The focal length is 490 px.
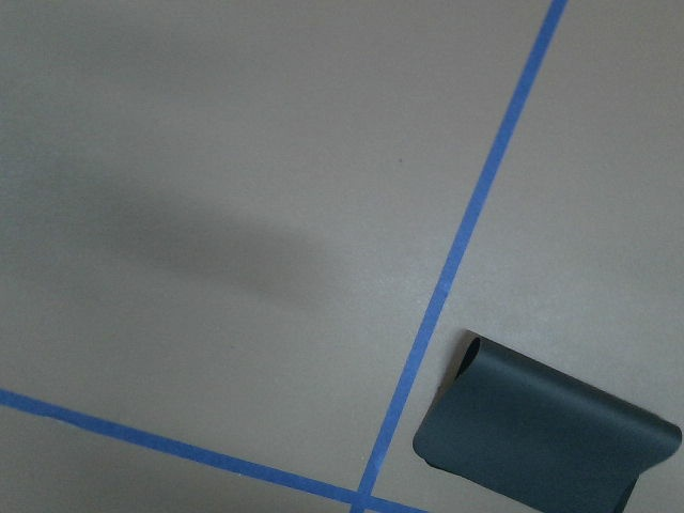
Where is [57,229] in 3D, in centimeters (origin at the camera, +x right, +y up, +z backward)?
(-15.9, 1.4, -27.5)

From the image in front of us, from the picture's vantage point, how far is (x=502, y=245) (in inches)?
13.02

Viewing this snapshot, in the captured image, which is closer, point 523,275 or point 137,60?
point 137,60

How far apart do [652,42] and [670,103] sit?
0.044 metres

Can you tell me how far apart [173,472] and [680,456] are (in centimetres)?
37.3

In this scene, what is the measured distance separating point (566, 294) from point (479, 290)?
6.6cm

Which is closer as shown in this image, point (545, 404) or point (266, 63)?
point (266, 63)

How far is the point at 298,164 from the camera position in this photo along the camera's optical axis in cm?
29.8

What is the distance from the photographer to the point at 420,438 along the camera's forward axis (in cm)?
33.2

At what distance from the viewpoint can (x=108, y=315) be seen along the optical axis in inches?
11.24

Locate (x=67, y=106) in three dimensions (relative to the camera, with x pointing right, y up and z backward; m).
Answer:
(-0.150, 0.081, -0.269)

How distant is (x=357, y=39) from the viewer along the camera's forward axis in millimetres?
297

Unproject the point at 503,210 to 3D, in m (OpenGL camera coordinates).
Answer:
(0.108, 0.030, -0.328)

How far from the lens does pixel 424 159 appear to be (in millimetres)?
314

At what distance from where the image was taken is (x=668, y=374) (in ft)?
1.204

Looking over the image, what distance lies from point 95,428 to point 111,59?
0.212m

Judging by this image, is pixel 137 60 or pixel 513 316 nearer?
pixel 137 60

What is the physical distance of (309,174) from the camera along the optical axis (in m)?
0.300

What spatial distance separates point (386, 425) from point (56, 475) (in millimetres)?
202

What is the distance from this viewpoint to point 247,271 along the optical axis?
29.8 cm

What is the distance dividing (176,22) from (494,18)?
0.194m
